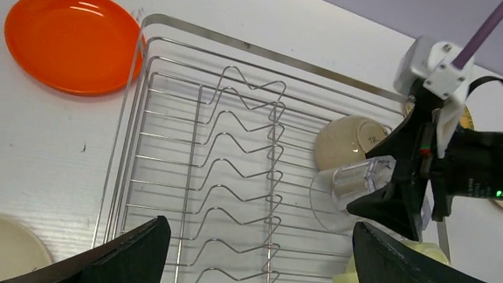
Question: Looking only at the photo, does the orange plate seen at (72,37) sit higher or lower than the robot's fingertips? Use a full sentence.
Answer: In the photo, the orange plate seen at (72,37) appears higher than the robot's fingertips.

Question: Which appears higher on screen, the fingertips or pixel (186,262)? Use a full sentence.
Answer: The fingertips are higher in the shot.

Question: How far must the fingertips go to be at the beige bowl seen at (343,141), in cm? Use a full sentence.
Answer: Measured at the fingertips, my distance to the beige bowl seen at (343,141) is 34.3cm.

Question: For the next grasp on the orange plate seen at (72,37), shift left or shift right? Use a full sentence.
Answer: With respect to the fingers, the orange plate seen at (72,37) is located on the left.

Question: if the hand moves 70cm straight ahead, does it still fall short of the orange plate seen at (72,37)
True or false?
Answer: False.

